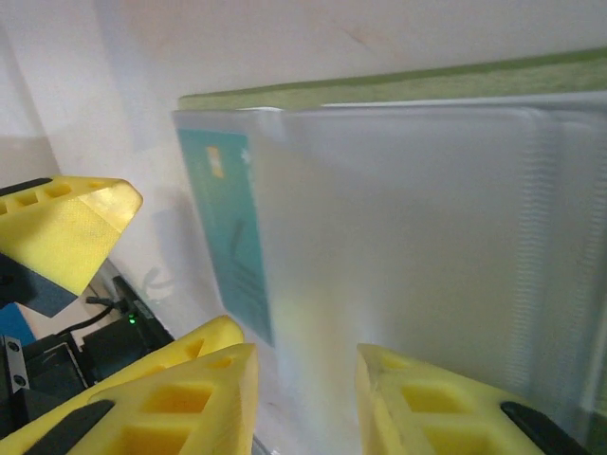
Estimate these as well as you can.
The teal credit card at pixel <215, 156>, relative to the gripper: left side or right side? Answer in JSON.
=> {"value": "left"}
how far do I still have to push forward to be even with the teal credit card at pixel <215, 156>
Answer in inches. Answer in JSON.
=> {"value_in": 2.7}
